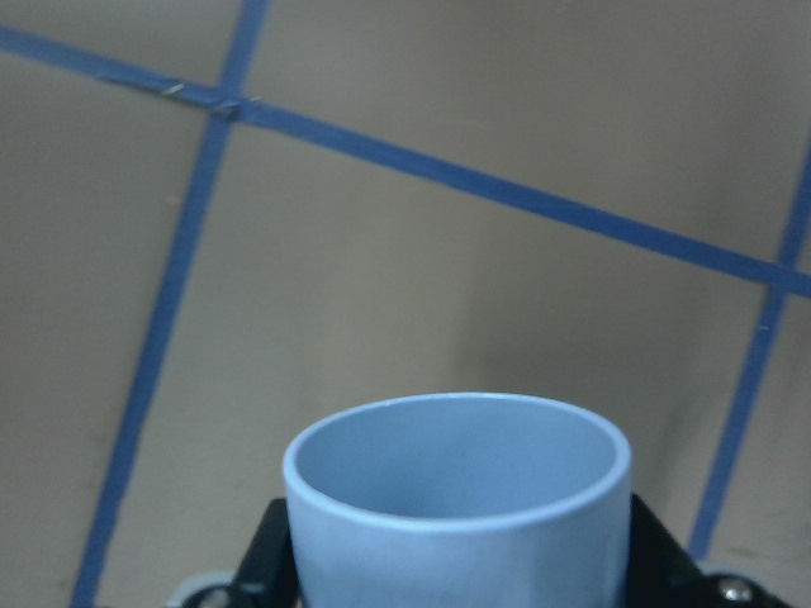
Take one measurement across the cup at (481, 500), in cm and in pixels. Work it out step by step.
Physical size ~ 7.6 cm
Edges: (287, 500), (630, 500)
Size in the image = 630 - 287 = 343 px
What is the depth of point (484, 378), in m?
0.247
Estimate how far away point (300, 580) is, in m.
0.133
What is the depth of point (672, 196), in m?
0.249
